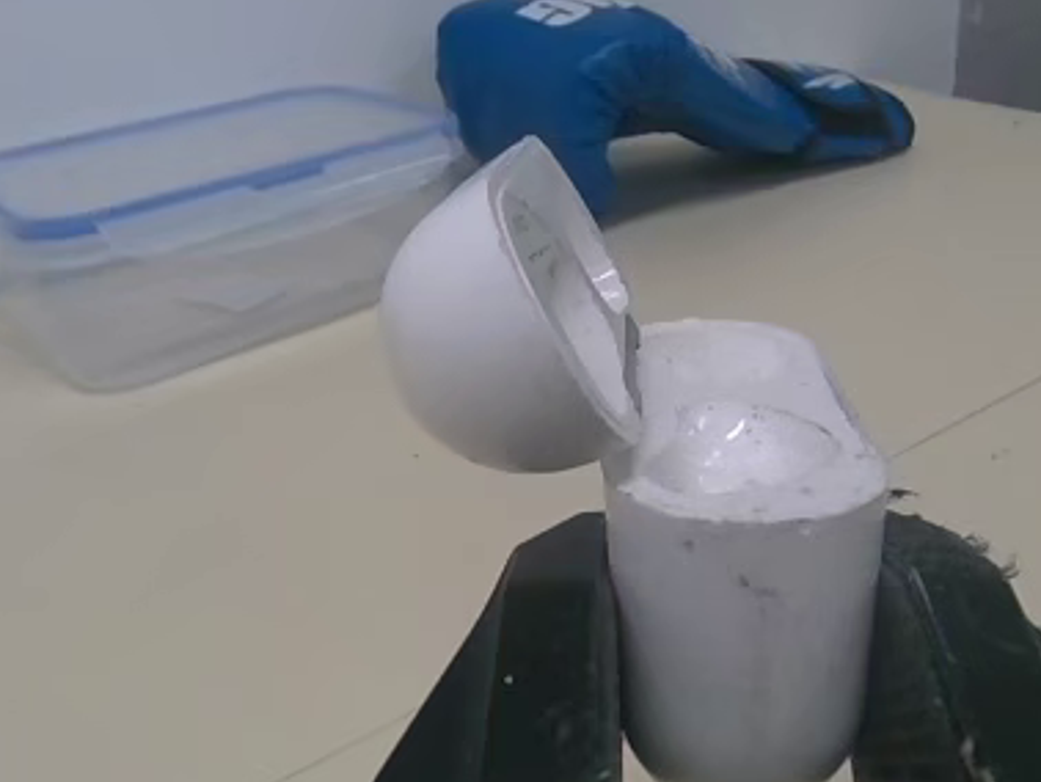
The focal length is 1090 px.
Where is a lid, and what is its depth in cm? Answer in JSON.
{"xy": [497, 318], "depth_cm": 7.0}
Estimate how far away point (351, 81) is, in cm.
59.8
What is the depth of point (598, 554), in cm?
8.2
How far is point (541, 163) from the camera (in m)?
0.084
